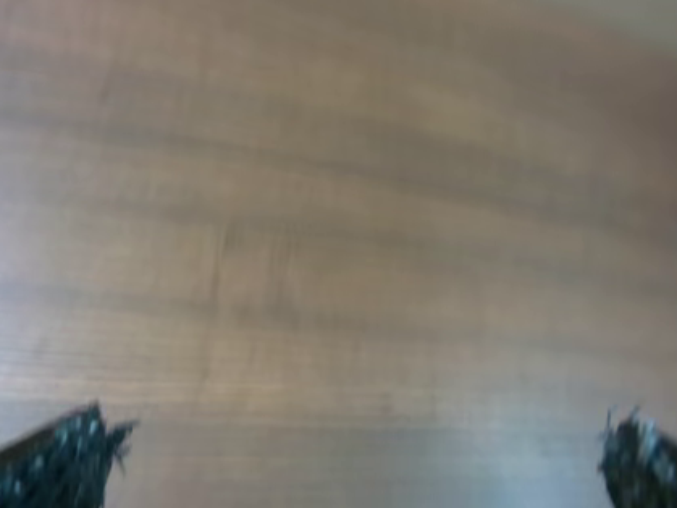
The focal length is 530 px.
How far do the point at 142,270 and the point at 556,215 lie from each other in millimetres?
298

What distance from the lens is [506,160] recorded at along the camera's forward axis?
39.8 centimetres

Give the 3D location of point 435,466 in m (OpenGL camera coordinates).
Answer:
(0.055, -0.120, -0.292)

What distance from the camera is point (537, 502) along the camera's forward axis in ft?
1.00

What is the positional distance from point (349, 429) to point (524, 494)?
0.385ft

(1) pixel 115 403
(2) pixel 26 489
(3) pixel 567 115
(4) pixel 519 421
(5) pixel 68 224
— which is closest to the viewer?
(2) pixel 26 489

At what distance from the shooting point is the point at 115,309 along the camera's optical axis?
0.26 meters

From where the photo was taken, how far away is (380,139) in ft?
1.19

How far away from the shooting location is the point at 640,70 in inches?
20.17

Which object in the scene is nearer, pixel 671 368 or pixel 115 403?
pixel 115 403

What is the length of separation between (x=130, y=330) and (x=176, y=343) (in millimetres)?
23

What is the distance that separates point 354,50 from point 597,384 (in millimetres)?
292

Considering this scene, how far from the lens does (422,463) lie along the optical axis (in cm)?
29.0

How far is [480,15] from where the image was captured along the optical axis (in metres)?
0.45

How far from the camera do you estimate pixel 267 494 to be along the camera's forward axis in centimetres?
25.7

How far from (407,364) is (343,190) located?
11.6cm

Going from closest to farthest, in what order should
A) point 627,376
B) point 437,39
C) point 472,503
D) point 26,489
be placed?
1. point 26,489
2. point 472,503
3. point 627,376
4. point 437,39

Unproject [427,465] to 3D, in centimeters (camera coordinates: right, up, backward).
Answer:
(5.0, -11.8, -29.1)

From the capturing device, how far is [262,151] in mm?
325

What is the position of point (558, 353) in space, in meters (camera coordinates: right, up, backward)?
(0.151, -0.068, -0.350)

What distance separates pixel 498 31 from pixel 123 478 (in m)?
0.43

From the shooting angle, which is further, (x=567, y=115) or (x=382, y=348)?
(x=567, y=115)

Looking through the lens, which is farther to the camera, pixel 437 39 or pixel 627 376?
pixel 437 39
